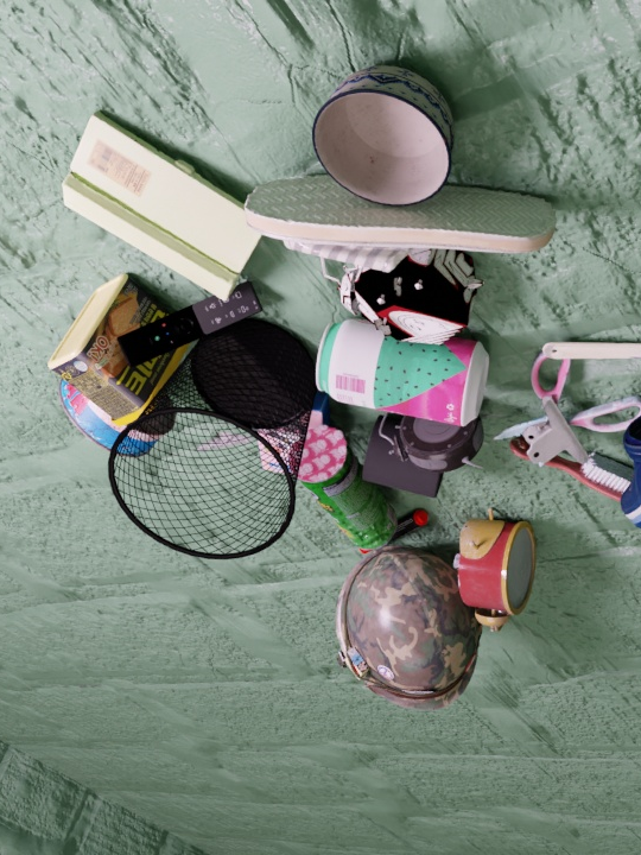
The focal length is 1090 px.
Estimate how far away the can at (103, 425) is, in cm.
125.8
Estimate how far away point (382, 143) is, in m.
0.859
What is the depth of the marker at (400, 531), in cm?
146.9
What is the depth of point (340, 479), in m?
1.287
